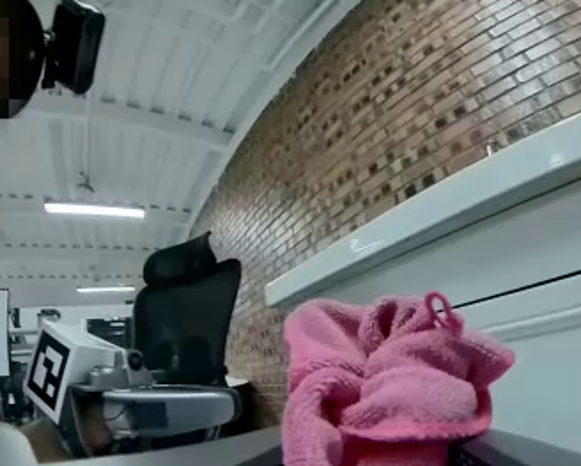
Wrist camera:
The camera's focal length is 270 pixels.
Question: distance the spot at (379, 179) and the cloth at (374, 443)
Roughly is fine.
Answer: Approx. 1.05 m

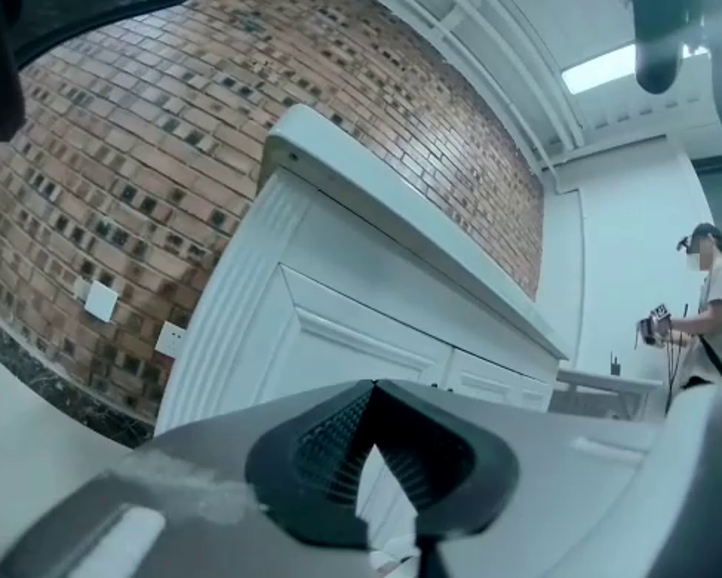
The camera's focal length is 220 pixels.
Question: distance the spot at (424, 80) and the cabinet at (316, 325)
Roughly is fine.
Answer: Approx. 1.44 m

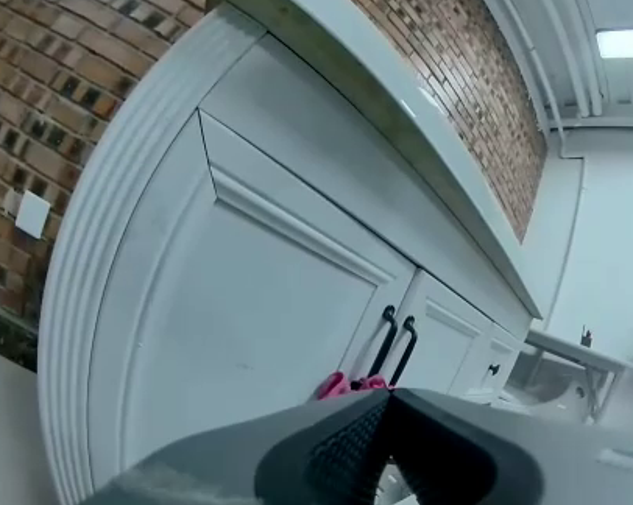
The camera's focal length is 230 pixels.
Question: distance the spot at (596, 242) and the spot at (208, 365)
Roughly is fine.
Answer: Approx. 2.04 m

